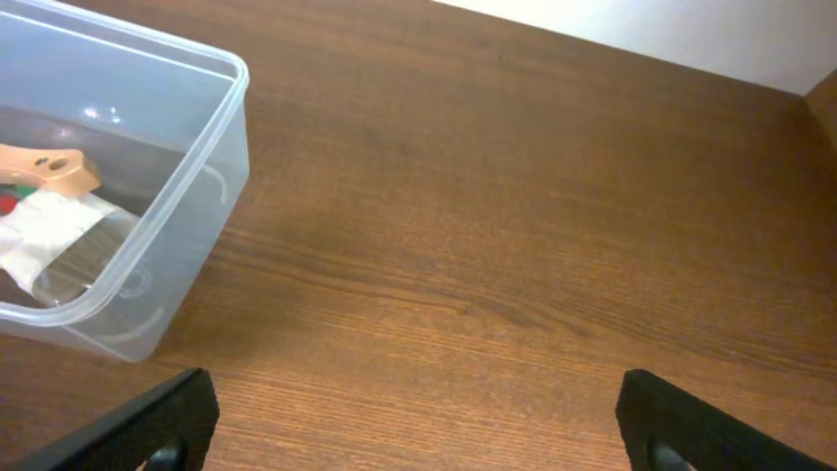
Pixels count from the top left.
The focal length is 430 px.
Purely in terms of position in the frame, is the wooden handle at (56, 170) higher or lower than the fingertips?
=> Higher.
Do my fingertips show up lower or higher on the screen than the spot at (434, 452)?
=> Higher.
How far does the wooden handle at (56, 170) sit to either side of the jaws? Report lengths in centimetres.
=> 20.8 cm left.
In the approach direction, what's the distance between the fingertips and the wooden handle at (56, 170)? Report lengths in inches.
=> Approx. 6.4 in.
